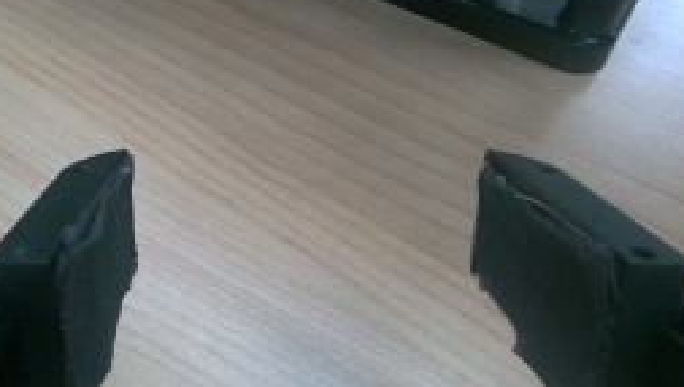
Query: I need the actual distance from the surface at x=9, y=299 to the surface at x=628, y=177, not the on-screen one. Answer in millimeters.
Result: Around 179 millimeters.
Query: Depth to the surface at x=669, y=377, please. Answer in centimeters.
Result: Around 7.7 centimeters.
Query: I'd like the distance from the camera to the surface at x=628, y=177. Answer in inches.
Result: Around 7.5 inches.
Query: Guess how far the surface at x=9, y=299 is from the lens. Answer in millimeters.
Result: Around 63 millimeters.
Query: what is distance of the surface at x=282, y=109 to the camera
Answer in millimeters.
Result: Around 193 millimeters.
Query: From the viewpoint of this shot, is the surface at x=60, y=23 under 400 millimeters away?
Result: Yes.
